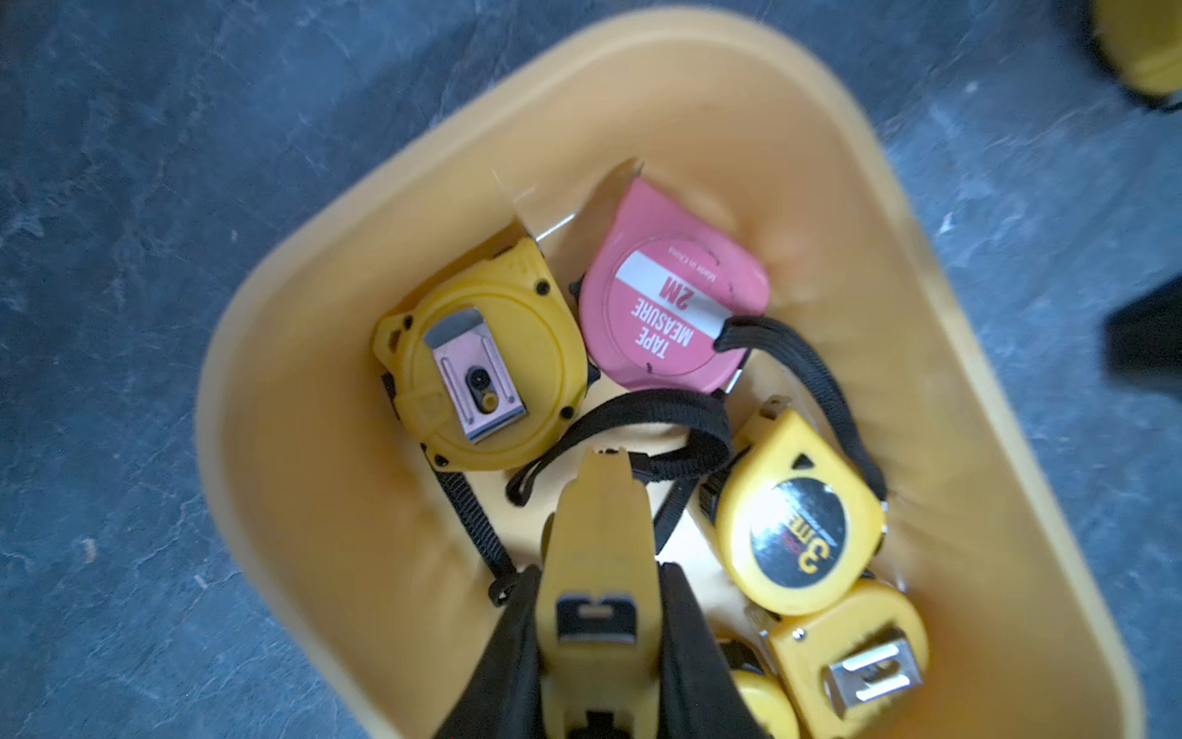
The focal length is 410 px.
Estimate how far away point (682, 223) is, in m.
0.13
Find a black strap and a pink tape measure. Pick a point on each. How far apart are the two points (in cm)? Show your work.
Black strap: pixel (748, 332), depth ≈ 13.2 cm
Pink tape measure: pixel (671, 278), depth ≈ 13.1 cm
Offset in the image plane ≈ 3.0 cm
Depth offset = 13.2 − 13.1 = 0.1 cm
Straight-line distance = √(offset in the image plane² + depth offset²) = √(3.0² + 0.1²) = 3.0 cm
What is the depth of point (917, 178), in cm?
15.7
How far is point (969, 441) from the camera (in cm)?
11.1
